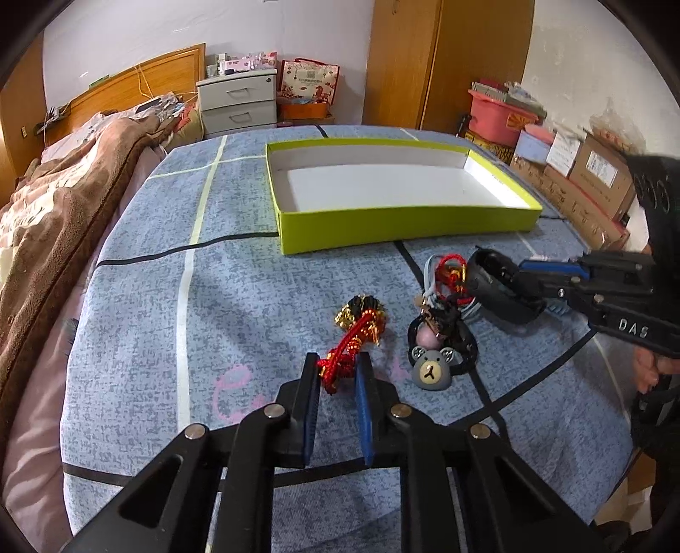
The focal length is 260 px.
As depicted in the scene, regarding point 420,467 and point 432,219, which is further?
point 432,219

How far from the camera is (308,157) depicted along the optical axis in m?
0.262

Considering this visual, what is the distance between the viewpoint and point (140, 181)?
48.1 centimetres

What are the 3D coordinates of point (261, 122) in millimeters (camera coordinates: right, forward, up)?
(-381, 1094, 874)

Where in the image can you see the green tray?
(404, 227)

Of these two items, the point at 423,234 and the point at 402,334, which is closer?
the point at 402,334

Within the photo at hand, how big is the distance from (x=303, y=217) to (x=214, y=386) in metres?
0.109

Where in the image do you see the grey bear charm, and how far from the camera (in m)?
(432,372), 0.119 m

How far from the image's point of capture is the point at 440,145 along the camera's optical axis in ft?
0.943

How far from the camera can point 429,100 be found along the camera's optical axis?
845 millimetres

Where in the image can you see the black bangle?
(497, 293)

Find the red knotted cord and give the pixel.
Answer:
(340, 362)

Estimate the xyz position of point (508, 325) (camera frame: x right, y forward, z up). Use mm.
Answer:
(120, 153, -22)

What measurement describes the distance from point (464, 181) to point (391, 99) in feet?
3.923

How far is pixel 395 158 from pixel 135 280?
0.304 m

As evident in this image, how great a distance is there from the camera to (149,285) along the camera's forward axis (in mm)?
149

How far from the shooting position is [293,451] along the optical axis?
62mm

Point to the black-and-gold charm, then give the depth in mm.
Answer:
(359, 309), 144 mm

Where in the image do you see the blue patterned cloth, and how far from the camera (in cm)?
[238, 297], 15.3 cm

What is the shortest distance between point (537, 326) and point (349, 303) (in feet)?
0.479

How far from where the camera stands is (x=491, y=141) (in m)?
0.845

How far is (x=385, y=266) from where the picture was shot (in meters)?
0.179

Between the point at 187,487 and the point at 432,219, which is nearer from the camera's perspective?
the point at 187,487
